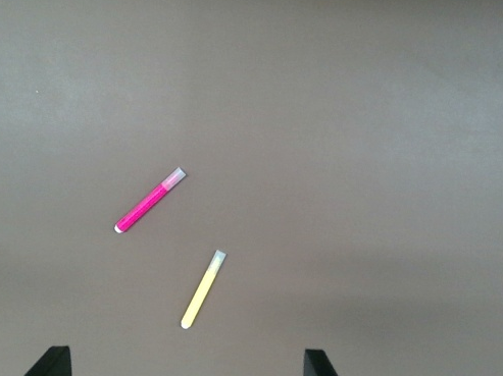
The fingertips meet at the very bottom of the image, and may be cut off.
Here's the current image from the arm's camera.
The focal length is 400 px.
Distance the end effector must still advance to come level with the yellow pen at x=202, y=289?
~431 mm
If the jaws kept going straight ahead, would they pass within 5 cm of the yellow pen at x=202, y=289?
No
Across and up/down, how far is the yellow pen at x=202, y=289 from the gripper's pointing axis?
9 mm to the left, 106 mm down
